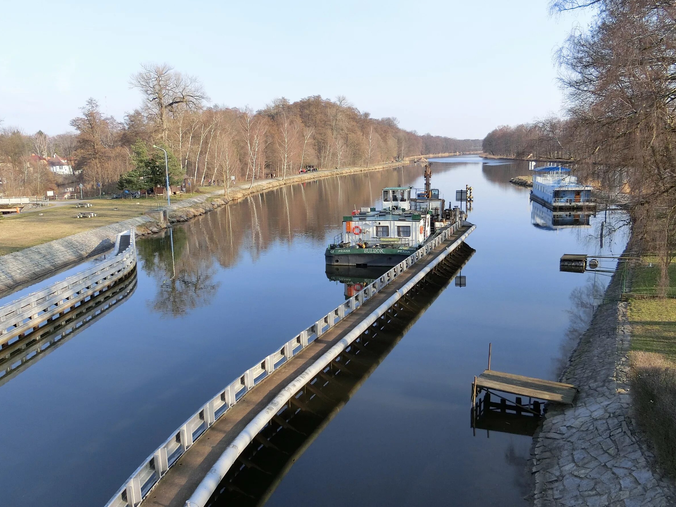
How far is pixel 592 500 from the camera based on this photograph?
11.3 meters

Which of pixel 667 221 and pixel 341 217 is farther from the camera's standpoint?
pixel 341 217

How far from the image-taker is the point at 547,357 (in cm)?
2103

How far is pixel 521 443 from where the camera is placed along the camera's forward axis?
15.4 m

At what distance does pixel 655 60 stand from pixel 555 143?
21.0 metres

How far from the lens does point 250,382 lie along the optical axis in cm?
1560

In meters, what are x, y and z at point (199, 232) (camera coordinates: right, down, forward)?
(-14.14, -2.14, 55.90)

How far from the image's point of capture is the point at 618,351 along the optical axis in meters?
17.5

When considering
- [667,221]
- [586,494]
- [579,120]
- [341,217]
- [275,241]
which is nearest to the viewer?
[586,494]

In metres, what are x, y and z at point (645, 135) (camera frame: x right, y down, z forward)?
(9.83, -3.76, 18.02)

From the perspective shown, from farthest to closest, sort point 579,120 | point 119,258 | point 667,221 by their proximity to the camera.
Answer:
1. point 119,258
2. point 579,120
3. point 667,221

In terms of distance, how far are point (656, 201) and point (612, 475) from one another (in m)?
11.5

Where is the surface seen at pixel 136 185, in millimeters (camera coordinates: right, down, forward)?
(-26251, -8768, 71585)

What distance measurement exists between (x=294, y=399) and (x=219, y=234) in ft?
126

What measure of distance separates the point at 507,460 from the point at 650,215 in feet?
35.6

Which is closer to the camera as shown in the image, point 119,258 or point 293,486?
point 293,486

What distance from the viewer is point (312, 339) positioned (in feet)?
66.6

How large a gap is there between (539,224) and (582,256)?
23.9 metres

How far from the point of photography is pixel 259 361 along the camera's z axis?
19501mm

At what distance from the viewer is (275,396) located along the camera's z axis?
49.1 feet

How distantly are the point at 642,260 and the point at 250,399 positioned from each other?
2142cm

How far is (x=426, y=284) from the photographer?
110ft

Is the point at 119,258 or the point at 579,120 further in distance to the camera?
the point at 119,258
